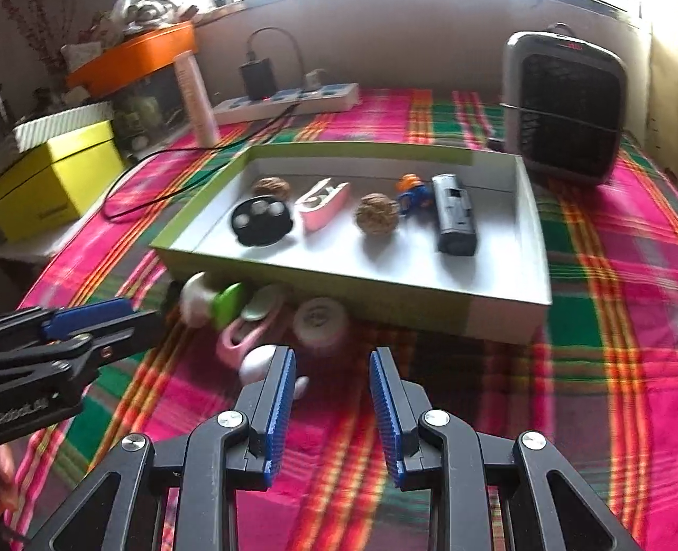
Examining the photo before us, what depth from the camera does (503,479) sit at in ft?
0.209

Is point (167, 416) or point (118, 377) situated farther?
point (118, 377)

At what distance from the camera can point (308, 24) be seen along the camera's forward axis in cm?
46.7

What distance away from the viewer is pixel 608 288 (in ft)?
0.520

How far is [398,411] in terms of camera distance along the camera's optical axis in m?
0.082

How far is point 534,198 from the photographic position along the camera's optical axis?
0.228 m

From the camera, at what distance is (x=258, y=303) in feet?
0.547

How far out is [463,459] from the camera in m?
0.063

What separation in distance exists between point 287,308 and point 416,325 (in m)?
0.071

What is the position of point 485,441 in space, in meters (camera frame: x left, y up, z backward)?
(-0.040, -0.045, -0.074)

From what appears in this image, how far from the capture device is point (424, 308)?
150mm

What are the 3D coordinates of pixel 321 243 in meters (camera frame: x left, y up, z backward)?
(0.012, 0.022, -0.224)

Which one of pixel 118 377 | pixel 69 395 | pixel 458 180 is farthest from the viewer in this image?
pixel 458 180

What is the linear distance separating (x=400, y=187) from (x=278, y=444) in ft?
0.656

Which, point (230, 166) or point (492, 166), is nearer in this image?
point (492, 166)

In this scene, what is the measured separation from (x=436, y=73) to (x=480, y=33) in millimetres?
119

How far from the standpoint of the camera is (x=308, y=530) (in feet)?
0.345

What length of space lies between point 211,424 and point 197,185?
12.42 inches

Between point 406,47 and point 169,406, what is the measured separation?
0.608 m

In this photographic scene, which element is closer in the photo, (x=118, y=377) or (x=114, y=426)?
(x=114, y=426)

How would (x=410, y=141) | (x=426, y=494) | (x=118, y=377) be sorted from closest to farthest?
(x=426, y=494)
(x=118, y=377)
(x=410, y=141)

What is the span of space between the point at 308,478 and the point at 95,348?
4.23 inches

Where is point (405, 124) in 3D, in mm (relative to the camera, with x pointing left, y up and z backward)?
(-82, 184, -360)
